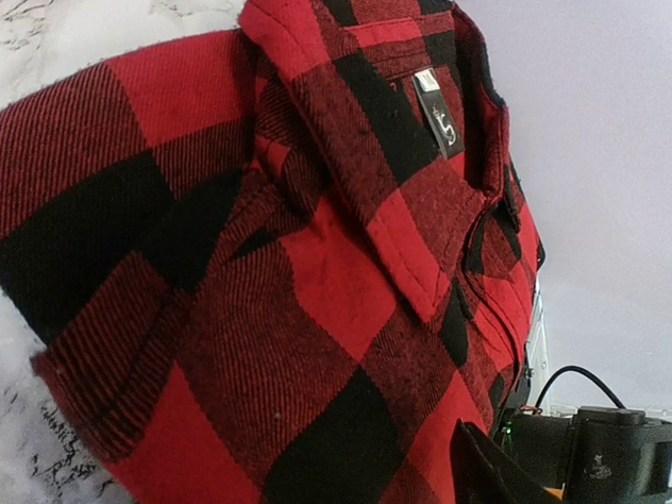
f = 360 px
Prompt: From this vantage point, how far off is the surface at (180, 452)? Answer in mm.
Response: 50

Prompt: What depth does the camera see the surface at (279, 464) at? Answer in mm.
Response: 62

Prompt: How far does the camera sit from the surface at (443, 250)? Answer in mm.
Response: 109

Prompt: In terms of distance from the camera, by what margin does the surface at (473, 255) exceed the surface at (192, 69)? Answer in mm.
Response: 73

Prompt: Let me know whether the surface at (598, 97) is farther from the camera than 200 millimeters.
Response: Yes

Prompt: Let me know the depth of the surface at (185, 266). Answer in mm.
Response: 66

